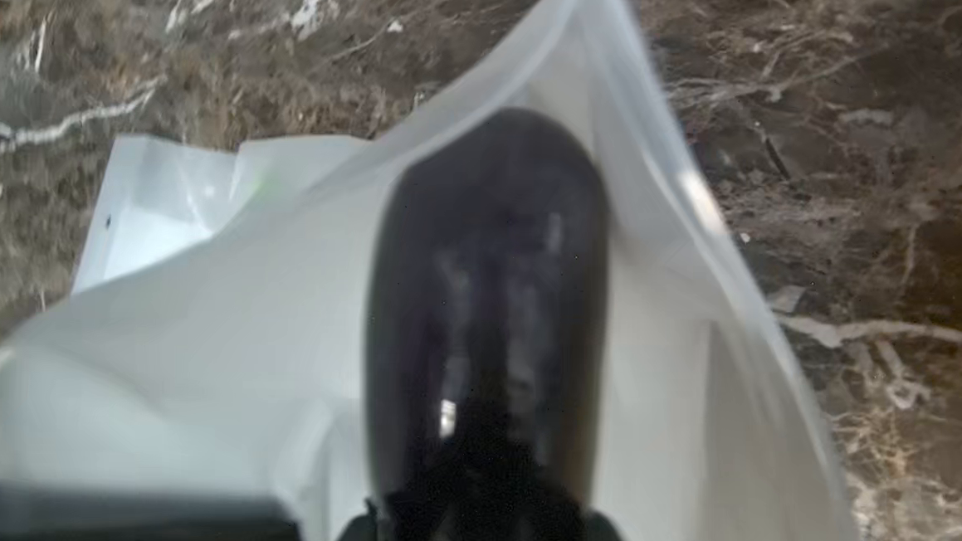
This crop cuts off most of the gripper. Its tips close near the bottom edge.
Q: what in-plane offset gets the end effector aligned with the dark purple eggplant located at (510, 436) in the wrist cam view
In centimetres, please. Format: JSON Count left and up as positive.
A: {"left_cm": -0.5, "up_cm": 2.9}
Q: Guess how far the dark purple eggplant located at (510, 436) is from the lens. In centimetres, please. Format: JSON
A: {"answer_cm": 7.6}
